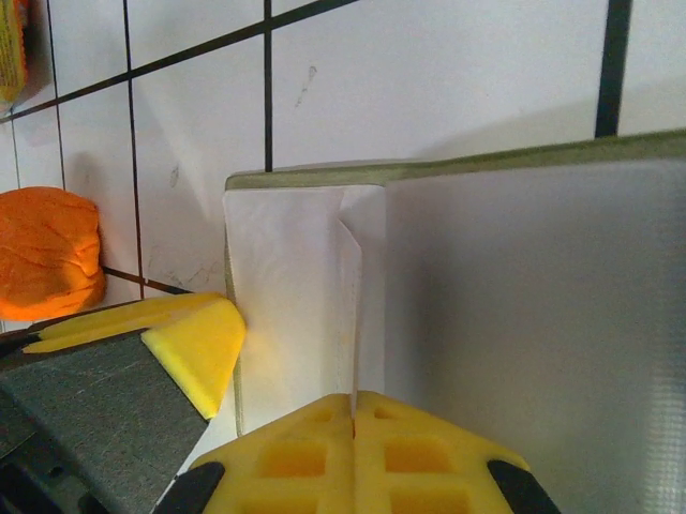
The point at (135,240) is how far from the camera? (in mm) Its depth is about 215mm.
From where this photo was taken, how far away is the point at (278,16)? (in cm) I'd estimate 13.4cm.
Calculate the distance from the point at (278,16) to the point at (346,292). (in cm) ~9.1cm
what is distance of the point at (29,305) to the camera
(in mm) Somewhere near 218mm.
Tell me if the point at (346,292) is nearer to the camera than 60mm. no
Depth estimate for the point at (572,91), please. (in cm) Somewhere near 8.5cm.
